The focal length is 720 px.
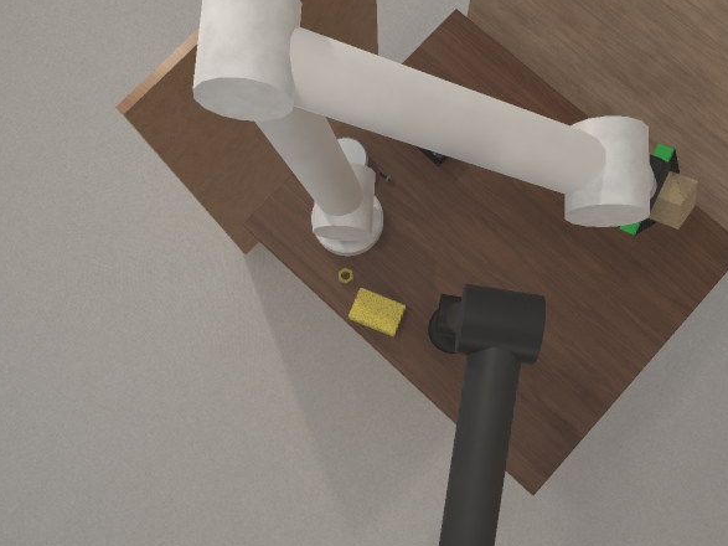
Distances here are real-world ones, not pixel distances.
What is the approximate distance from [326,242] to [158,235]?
3.799 feet

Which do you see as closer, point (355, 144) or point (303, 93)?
point (303, 93)

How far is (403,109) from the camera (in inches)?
29.82

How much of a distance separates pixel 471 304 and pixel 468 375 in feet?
0.221

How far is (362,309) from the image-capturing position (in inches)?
50.28

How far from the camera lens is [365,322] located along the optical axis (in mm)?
1273

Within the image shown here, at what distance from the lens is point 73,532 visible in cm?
212.9

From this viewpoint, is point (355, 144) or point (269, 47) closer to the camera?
point (269, 47)

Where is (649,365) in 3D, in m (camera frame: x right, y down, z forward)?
(0.866, 0.280, 2.167)

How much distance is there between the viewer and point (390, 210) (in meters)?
1.354

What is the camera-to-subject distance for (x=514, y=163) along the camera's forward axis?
818 millimetres

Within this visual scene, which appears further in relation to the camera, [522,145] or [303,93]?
[522,145]

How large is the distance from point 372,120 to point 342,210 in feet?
1.295

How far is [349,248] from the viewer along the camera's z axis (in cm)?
130.5

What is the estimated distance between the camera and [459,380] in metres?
1.286

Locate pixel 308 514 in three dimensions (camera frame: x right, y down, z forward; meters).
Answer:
(-0.164, 0.711, 2.116)

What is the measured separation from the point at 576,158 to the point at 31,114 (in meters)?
2.107
